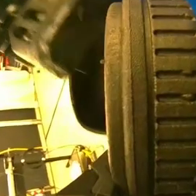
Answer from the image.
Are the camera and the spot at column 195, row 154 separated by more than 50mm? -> Yes
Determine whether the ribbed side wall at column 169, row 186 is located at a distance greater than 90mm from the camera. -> No
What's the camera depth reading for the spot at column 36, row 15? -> It's 106mm away.
